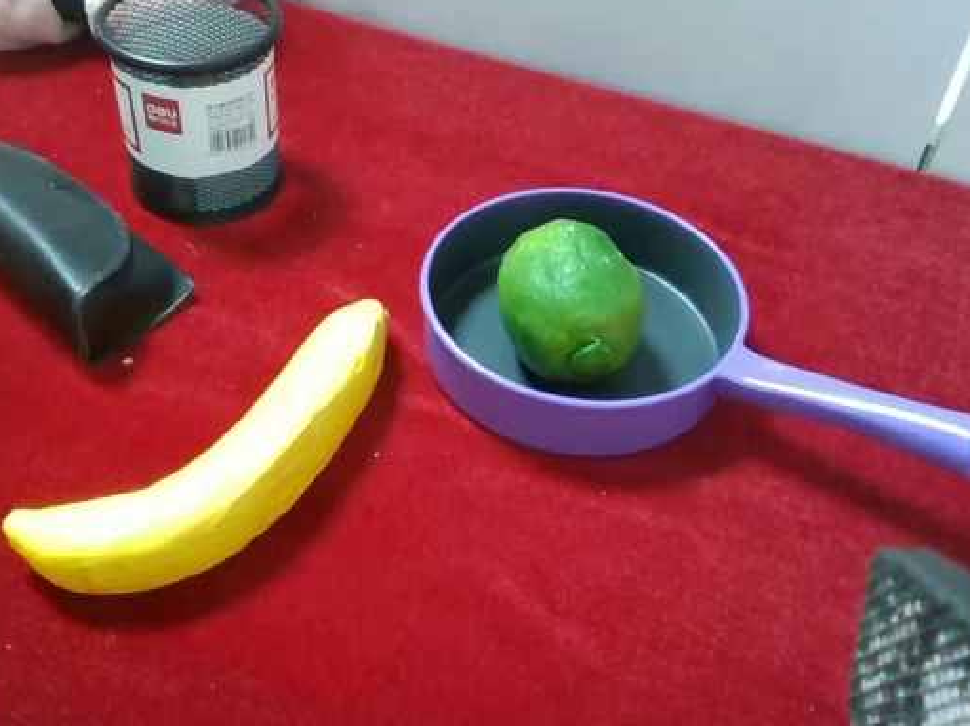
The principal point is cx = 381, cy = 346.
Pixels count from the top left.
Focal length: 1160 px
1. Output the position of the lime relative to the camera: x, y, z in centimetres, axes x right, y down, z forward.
(8.0, -2.1, 48.5)
